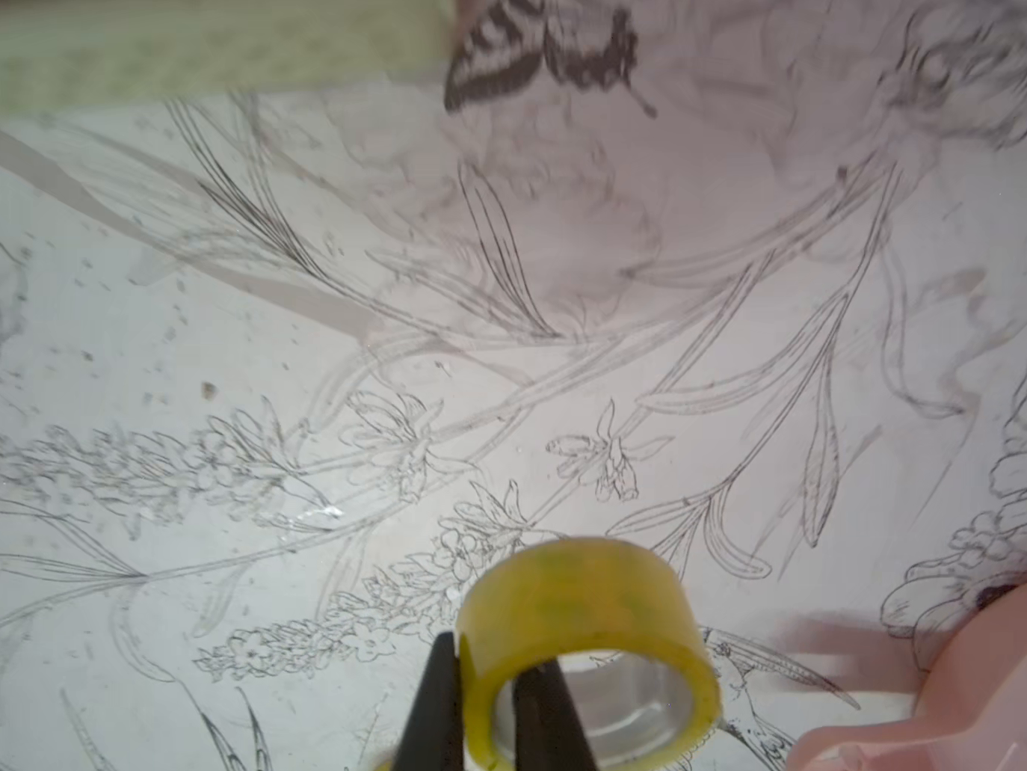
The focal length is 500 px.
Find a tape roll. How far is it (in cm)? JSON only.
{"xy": [578, 596], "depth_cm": 8.6}
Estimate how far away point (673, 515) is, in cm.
20.0
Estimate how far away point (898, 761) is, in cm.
20.4
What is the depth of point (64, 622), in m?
0.213
